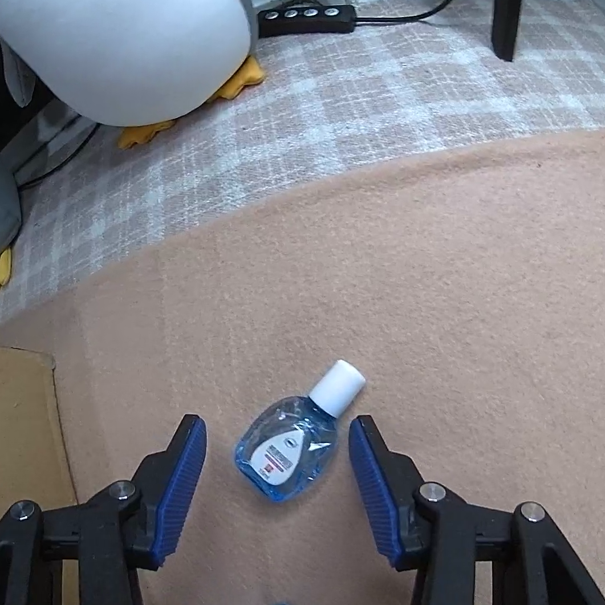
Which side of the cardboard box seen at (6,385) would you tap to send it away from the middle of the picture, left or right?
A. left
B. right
B. right
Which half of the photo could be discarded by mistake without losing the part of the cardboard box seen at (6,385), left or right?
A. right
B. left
A. right
